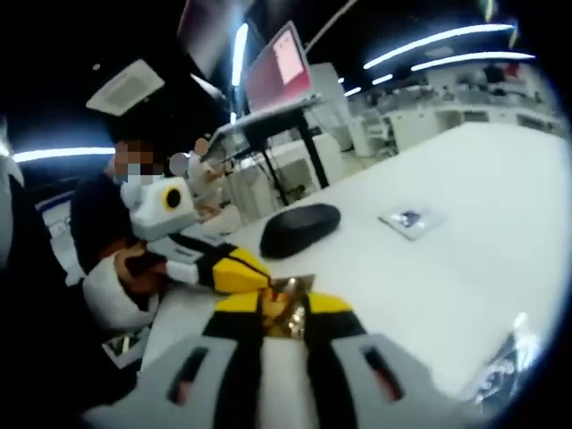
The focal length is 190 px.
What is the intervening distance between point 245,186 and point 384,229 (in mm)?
1618

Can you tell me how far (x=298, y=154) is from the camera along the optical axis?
67.69 inches

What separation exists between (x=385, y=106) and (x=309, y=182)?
332.8cm

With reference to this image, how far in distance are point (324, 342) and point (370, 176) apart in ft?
1.074

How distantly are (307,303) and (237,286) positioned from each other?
0.262ft

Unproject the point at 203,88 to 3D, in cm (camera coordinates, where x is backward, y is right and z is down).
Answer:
(-94.8, -53.4, -81.4)

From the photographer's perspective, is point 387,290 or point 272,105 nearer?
point 387,290

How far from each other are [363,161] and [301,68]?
3135 mm

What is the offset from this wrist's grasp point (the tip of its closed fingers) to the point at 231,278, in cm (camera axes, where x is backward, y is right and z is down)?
(-2.5, -5.8, 0.3)

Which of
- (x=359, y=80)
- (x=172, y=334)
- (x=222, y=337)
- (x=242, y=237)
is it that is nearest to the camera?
(x=222, y=337)

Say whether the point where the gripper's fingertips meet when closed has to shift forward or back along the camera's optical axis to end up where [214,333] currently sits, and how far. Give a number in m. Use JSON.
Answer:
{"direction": "back", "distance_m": 0.064}

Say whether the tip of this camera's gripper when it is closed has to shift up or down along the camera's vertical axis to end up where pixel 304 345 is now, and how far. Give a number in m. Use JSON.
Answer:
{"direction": "down", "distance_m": 0.033}

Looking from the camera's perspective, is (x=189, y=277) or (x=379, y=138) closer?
(x=189, y=277)

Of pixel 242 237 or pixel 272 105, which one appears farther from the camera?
pixel 272 105

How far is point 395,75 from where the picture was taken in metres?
2.995

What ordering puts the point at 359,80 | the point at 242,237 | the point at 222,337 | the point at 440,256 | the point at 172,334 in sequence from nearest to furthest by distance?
the point at 222,337, the point at 440,256, the point at 172,334, the point at 242,237, the point at 359,80

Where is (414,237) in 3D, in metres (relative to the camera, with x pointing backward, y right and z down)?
(-0.144, 0.122, 0.024)

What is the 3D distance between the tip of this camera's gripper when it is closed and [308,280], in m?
0.032

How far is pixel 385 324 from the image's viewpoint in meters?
0.089

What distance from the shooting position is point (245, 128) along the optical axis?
0.332m

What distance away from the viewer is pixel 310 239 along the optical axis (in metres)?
0.202

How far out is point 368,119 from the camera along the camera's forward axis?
109.32 inches

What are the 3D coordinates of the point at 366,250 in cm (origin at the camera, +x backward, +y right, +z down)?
(-16.1, 7.7, 3.6)

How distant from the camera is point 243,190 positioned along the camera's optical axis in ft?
5.629

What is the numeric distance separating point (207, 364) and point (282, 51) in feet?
1.957

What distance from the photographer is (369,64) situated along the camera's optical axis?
3.245 m

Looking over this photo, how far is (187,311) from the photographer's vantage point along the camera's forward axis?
166 millimetres
